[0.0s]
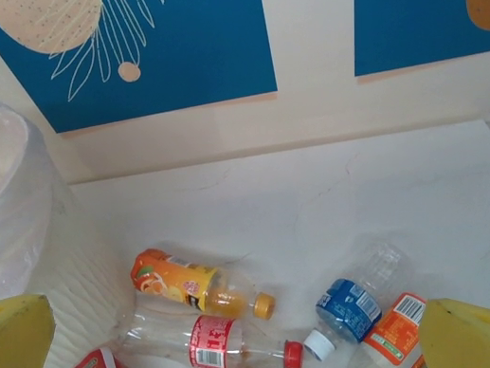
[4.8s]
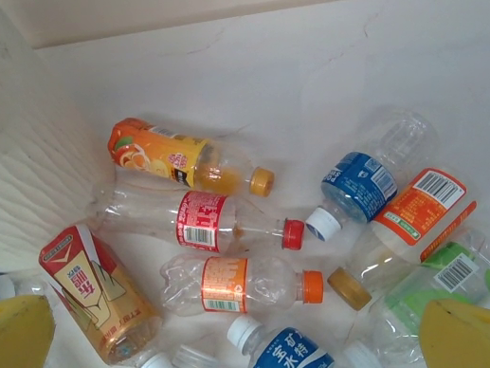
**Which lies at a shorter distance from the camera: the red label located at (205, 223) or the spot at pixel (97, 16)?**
red label located at (205, 223)

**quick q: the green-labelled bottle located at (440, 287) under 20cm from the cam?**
No

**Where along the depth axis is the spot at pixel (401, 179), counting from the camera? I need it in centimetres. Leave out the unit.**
37.6

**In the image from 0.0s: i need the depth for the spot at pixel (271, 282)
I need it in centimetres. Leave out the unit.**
52.8

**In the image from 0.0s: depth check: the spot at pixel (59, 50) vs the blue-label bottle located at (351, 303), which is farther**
spot at pixel (59, 50)

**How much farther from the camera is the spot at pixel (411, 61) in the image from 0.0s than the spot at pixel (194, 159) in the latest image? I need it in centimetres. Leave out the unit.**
17.4

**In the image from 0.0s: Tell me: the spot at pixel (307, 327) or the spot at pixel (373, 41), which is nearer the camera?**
spot at pixel (307, 327)

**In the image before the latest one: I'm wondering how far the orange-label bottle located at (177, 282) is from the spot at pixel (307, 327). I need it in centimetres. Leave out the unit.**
17.7

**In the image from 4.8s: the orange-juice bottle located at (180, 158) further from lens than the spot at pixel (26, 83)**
Yes

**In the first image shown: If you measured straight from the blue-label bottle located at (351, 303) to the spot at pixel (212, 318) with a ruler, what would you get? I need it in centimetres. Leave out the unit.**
16.5

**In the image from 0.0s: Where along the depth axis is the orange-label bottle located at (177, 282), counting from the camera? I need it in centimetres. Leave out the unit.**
49.3

